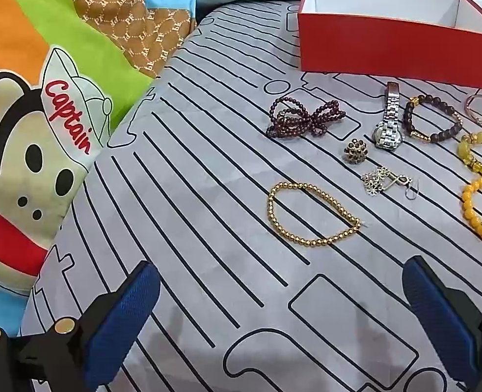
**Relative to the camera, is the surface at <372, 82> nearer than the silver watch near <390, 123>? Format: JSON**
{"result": false}

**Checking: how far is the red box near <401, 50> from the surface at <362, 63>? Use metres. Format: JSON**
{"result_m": 0.043}

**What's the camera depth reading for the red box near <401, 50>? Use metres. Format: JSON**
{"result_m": 0.234}

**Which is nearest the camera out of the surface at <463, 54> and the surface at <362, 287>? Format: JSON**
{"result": "surface at <362, 287>"}

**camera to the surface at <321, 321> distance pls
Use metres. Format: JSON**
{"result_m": 0.153}

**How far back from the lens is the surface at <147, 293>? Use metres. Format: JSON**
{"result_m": 0.112}

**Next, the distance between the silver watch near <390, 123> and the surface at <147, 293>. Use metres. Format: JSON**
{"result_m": 0.208}

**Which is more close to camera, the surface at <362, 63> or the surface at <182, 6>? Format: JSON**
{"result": "surface at <362, 63>"}

